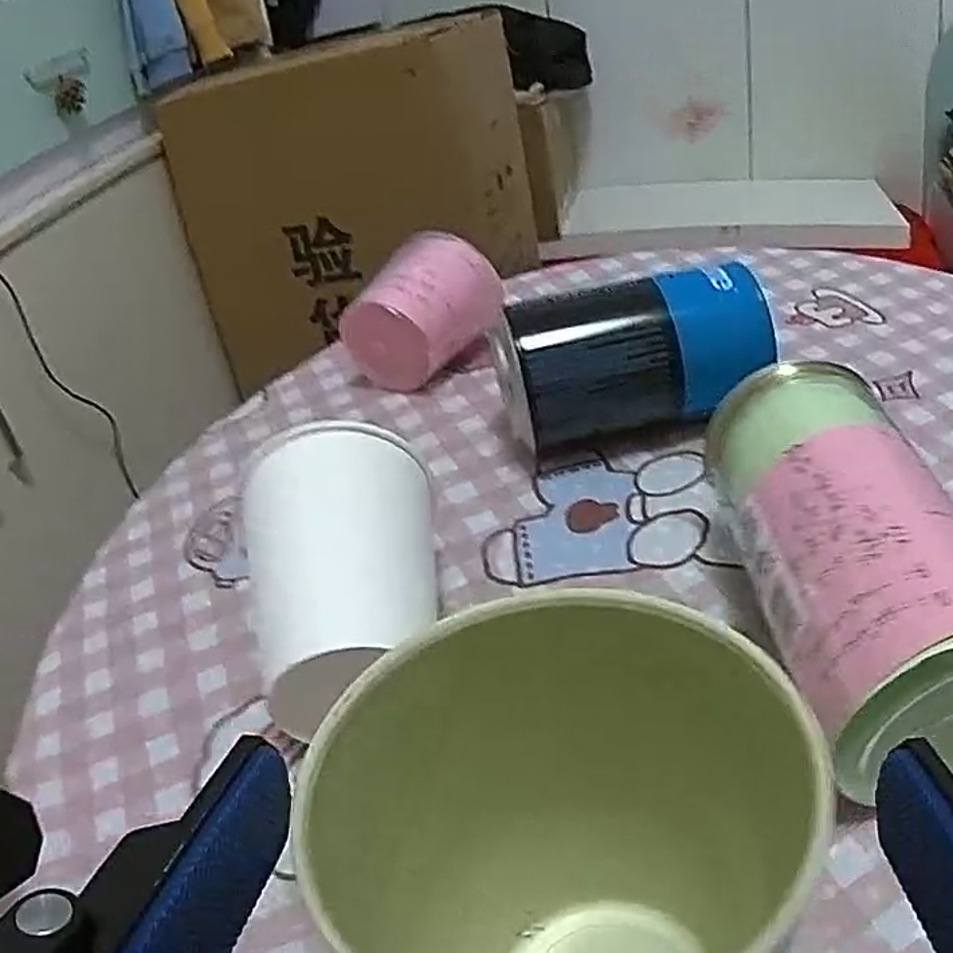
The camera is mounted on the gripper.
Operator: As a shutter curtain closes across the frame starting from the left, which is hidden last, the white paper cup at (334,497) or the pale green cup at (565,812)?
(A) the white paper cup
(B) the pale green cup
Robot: (B) the pale green cup
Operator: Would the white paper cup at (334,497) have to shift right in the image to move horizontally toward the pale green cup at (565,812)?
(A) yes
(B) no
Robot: (A) yes
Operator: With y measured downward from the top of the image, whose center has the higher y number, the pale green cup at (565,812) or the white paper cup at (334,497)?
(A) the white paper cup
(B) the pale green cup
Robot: (B) the pale green cup
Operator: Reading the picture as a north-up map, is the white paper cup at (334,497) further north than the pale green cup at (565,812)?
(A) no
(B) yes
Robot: (B) yes
